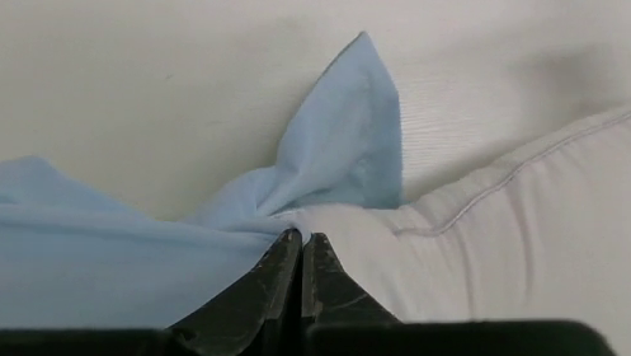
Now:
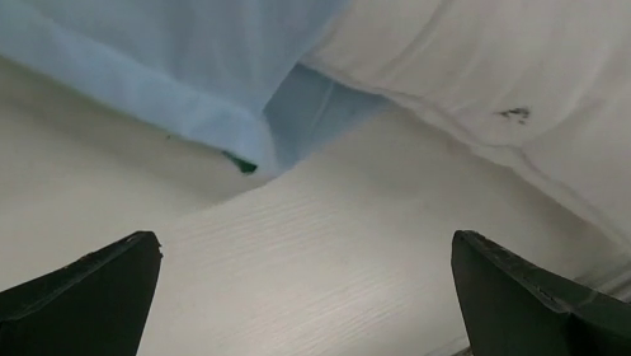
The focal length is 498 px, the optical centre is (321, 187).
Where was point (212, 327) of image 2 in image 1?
out of view
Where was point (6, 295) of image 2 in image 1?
on the gripper
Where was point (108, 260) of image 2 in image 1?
on the gripper
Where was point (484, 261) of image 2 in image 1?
on the gripper
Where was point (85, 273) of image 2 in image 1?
on the gripper
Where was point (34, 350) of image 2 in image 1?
on the gripper
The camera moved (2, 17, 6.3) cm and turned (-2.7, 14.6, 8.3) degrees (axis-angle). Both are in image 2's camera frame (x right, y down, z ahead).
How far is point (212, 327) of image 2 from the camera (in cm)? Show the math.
In image 1: out of view, so can't triangulate
Depth: about 33.0 cm
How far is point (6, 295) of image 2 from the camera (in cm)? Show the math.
In image 1: it moves with the camera, so can't triangulate
Depth: about 9.6 cm
